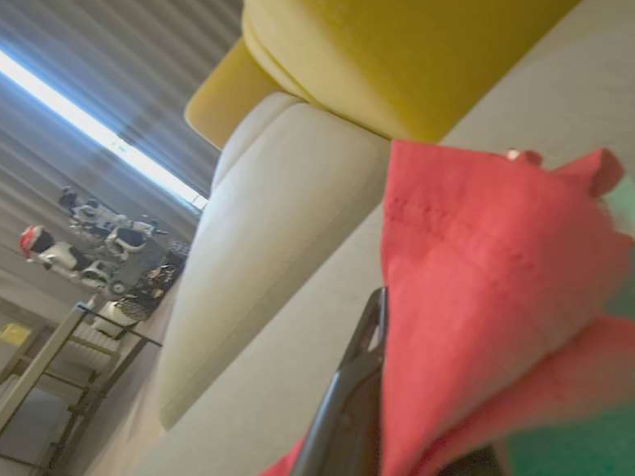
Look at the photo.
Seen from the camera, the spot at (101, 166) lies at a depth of 3636 millimetres.
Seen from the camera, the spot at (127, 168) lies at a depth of 3660 millimetres.
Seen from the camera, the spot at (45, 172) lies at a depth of 3606 millimetres.
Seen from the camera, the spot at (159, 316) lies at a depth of 3005 millimetres.
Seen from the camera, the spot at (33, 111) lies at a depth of 3455 millimetres.
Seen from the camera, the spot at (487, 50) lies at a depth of 437 millimetres.
